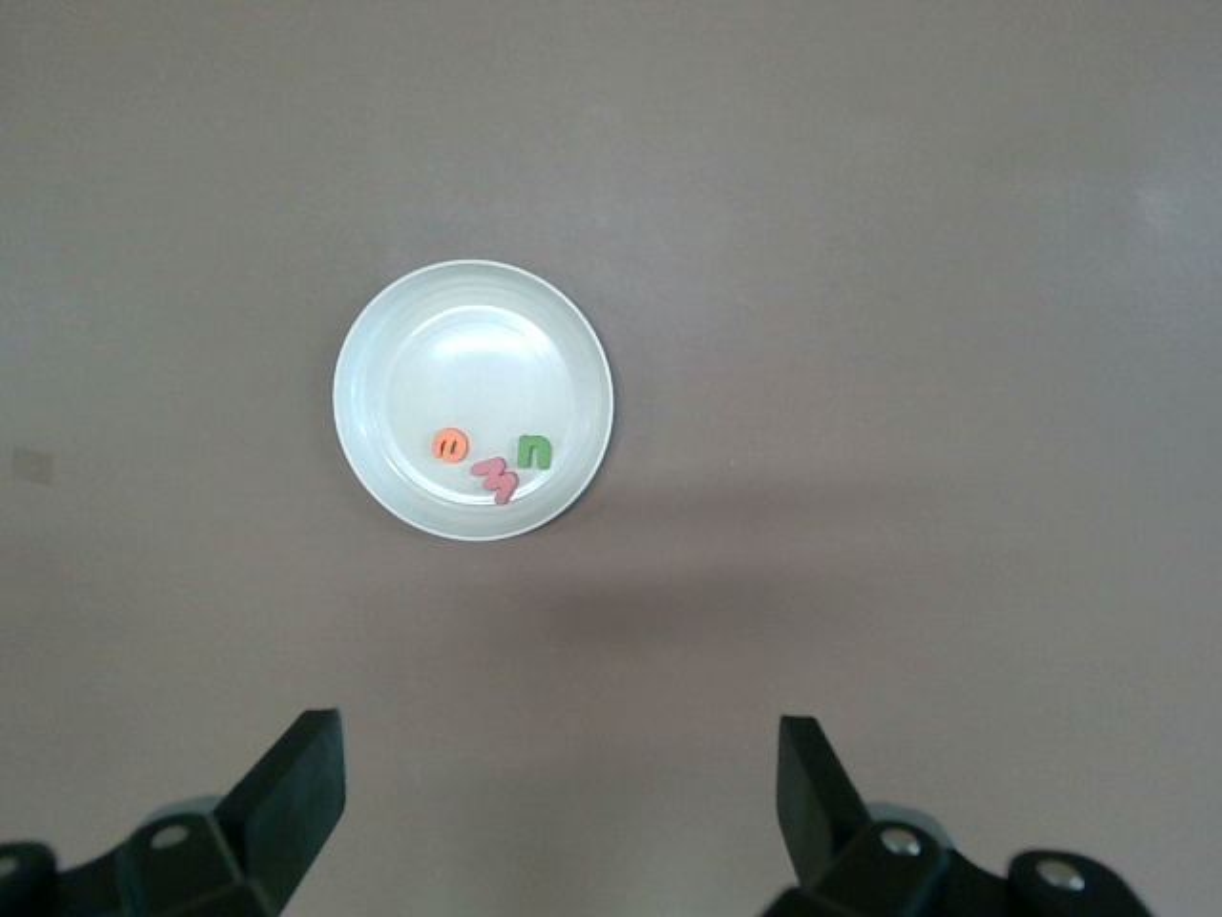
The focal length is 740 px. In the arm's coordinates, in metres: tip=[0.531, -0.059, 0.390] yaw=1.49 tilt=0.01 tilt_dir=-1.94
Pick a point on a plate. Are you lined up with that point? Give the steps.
Plate: pixel (472, 377)
Spot straight below the gripper: (599, 482)
Offset right in the image: about -0.092 m
Offset up in the image: about 0.078 m
Image right, in the arm's axes = (cos(yaw), sin(yaw)) = (cos(1.49), sin(1.49)) = (0.081, 0.997)
Image up, in the arm's axes = (-sin(yaw), cos(yaw)) = (-0.997, 0.081)
Move = offset right * image right + offset up * image up = -0.092 * (0.081, 0.997) + 0.078 * (-0.997, 0.081) = (-0.085, -0.085) m
Goal = tip + move = (0.531, -0.059) + (-0.085, -0.085) = (0.446, -0.144) m
Length of the move = sqrt((-0.085)^2 + (-0.085)^2) = 0.120 m
Lined up (within 0.02 m)? 0.120 >= 0.02, so no
